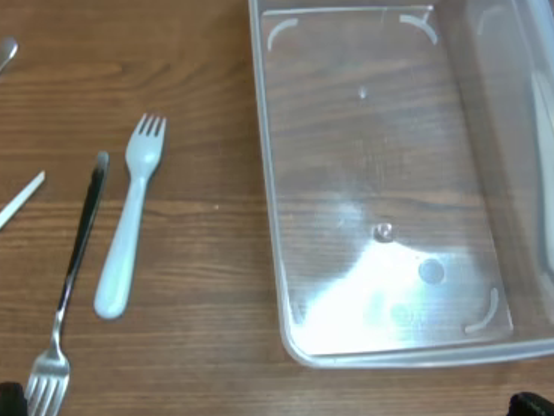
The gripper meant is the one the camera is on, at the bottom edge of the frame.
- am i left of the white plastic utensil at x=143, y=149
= No
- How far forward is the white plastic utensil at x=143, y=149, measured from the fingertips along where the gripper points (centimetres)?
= 28.2
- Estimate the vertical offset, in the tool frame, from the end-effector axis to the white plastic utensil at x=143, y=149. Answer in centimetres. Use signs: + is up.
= -3.1
